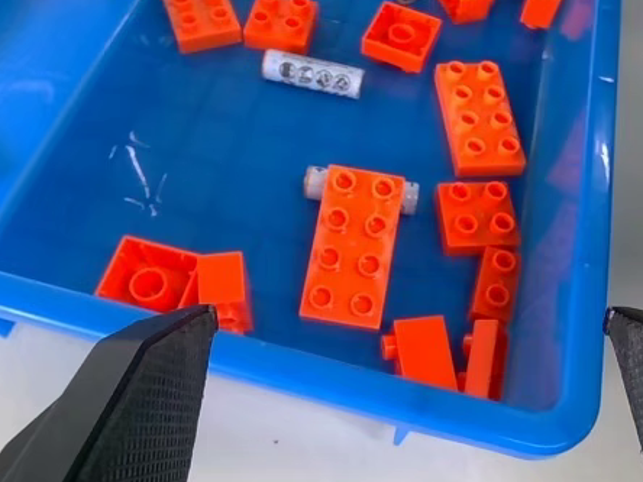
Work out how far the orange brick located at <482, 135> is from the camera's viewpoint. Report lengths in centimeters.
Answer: Looks like 24.4 centimeters.
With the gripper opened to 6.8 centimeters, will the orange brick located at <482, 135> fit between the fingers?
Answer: yes
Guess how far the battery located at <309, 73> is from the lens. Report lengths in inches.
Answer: It's about 9.9 inches away.
